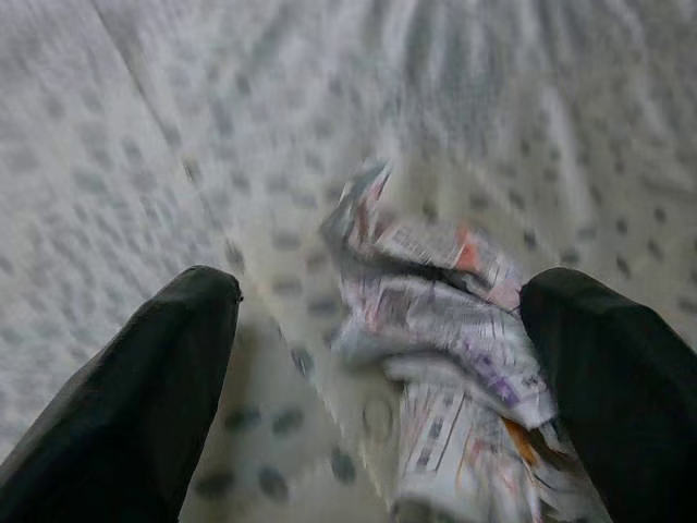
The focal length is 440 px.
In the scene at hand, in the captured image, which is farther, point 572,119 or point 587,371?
point 572,119

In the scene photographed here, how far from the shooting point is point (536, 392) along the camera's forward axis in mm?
88

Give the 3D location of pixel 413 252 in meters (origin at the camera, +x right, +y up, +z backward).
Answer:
(0.018, 0.002, -0.120)

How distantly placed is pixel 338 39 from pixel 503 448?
167mm

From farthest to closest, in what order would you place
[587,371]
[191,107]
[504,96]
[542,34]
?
1. [542,34]
2. [504,96]
3. [191,107]
4. [587,371]

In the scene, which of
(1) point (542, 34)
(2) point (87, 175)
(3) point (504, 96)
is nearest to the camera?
(2) point (87, 175)

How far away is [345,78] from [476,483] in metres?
0.145

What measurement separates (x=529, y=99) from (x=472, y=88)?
0.091ft

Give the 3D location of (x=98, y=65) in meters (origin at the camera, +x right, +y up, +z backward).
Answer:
(-0.083, 0.064, -0.147)

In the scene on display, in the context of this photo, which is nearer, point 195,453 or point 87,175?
point 195,453

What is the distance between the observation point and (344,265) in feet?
0.390

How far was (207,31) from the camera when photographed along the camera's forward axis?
0.557 ft

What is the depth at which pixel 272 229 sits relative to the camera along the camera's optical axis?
124mm

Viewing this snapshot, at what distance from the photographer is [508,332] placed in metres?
0.097

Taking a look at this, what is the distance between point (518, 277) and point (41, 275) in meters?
0.121

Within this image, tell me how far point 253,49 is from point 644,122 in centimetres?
17.8

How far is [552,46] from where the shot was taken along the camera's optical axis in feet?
0.748

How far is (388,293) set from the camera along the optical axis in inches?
4.12

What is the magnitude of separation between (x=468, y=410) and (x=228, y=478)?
0.162 feet

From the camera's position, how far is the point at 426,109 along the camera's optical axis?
0.564 feet

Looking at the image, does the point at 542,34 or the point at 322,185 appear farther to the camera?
the point at 542,34

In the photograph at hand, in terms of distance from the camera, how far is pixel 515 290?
0.113m

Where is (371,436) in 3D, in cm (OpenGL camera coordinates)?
(0.5, -3.8, -9.6)
